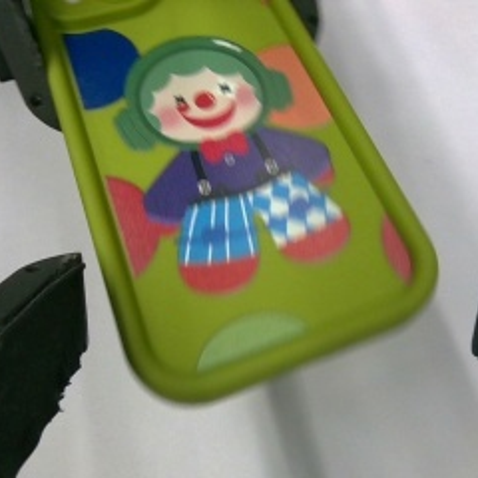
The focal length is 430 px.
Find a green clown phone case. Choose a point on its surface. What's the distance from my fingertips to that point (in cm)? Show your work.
Where the fingertips would meet: at (271, 272), depth ≈ 11.2 cm
Green clown phone case: at (267, 257), depth ≈ 10.7 cm
Ahead = object depth - fingertip depth = 10.7 - 11.2 = -0.5 cm
Right of the fingertips ≈ -0.1 cm
Down from the fingertips ≈ -0.4 cm
Straight-line distance = √(ahead² + right² + down²) = √((-0.5)² + (-0.1)² + (-0.4)²) = 0.6 cm
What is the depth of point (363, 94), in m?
0.229
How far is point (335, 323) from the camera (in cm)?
10.1
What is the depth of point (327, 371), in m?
0.178
